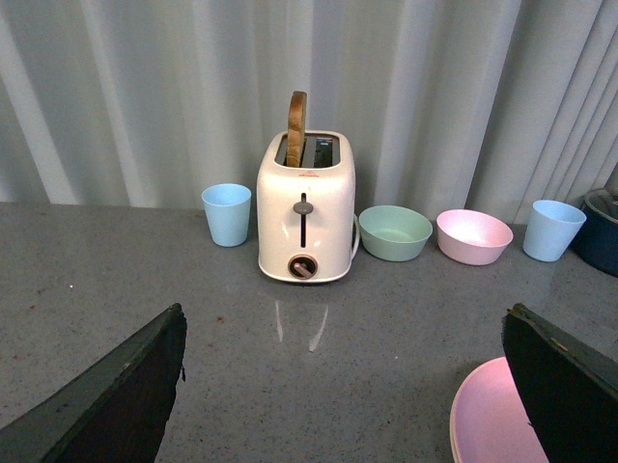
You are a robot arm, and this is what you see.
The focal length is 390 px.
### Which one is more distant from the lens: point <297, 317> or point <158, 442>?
point <297, 317>

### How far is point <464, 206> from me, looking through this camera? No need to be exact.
750 millimetres

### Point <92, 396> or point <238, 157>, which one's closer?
point <92, 396>

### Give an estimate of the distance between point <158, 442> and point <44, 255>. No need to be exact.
645 millimetres

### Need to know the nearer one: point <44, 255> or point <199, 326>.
point <199, 326>

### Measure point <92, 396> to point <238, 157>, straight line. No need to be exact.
660 millimetres

